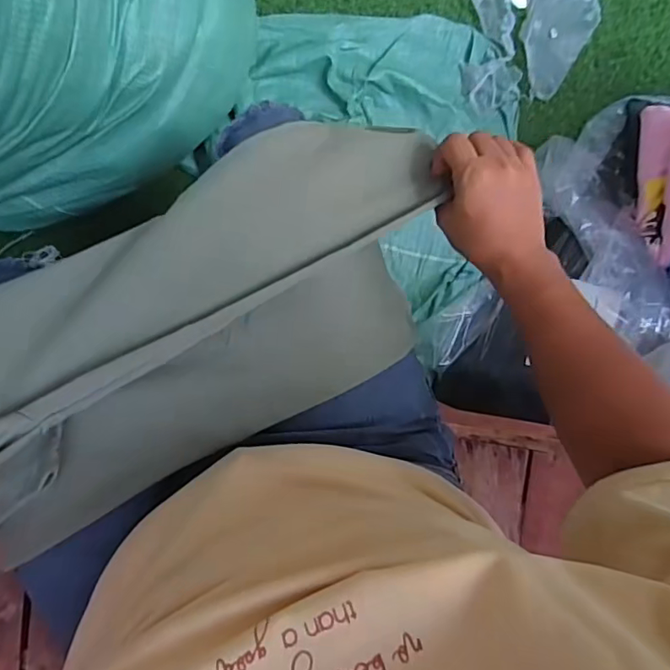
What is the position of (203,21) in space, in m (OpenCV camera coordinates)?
(-0.146, -0.343, 0.556)

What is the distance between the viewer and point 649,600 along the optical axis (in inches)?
7.64

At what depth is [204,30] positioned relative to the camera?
561 mm

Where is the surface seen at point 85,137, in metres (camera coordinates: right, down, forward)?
(-0.272, -0.214, 0.540)

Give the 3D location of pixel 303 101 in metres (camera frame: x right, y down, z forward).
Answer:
(-0.055, -0.376, 0.834)

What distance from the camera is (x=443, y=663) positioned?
0.19 m

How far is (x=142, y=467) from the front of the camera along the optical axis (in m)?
0.37

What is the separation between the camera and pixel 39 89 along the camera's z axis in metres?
0.44

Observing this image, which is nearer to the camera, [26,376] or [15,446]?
[15,446]

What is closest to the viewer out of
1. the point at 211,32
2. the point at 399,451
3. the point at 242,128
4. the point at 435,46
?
the point at 399,451

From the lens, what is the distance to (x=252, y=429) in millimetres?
390

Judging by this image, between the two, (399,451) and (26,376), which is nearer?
(26,376)

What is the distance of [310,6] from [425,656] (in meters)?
0.89

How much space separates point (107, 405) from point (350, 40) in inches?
27.31

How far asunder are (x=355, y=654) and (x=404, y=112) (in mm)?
815

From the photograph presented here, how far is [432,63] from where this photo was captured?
861mm

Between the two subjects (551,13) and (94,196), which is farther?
(551,13)

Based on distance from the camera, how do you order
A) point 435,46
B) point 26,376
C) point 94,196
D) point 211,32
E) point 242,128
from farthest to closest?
point 435,46, point 94,196, point 211,32, point 242,128, point 26,376

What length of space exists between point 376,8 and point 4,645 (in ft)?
3.21

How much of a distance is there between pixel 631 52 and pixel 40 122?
96.0cm

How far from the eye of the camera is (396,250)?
0.89m

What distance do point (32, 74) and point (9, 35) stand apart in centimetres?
5.0

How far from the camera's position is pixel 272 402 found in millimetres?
394
